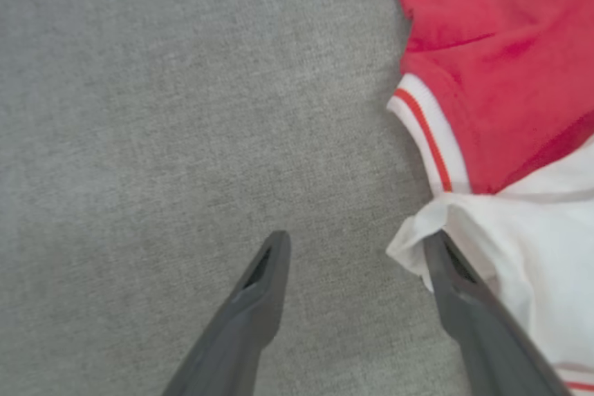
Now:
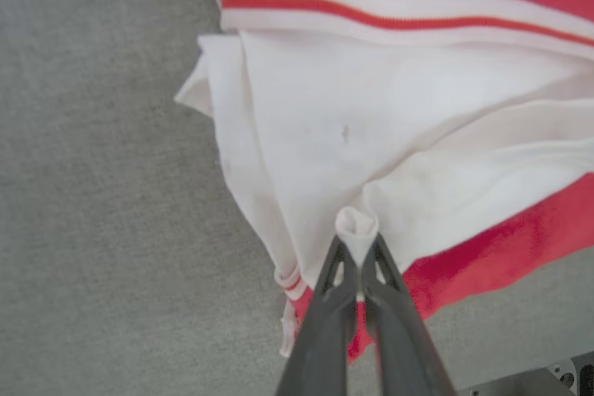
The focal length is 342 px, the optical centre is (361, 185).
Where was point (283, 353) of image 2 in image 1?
out of view
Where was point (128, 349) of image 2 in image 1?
out of view
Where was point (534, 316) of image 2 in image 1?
out of view
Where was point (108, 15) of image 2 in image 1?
[360, 381]
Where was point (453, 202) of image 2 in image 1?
out of view
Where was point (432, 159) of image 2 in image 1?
out of view
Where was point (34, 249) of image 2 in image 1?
out of view
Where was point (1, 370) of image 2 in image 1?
out of view
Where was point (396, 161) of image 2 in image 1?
out of view
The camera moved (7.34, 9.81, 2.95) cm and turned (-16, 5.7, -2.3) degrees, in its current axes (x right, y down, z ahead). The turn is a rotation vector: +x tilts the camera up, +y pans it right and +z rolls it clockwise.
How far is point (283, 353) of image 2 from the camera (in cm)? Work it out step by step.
Same point in image 1: out of view, so can't triangulate
Estimated depth ≈ 15.4 cm
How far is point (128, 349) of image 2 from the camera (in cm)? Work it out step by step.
Same point in image 1: out of view, so can't triangulate
Estimated depth ≈ 14.7 cm
